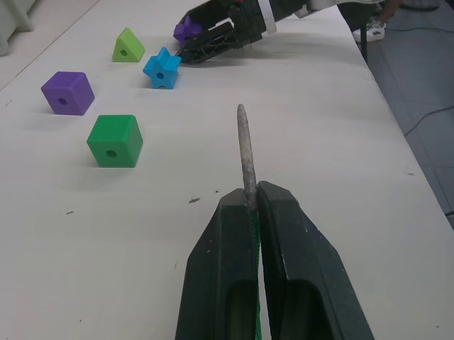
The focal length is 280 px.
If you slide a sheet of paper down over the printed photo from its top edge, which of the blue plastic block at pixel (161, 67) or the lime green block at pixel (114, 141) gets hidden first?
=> The blue plastic block
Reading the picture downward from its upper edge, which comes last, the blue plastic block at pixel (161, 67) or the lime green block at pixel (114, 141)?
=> The lime green block
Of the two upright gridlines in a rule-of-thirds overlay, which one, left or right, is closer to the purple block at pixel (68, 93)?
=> Left
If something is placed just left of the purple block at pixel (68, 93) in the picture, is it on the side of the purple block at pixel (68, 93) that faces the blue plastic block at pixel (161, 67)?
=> No
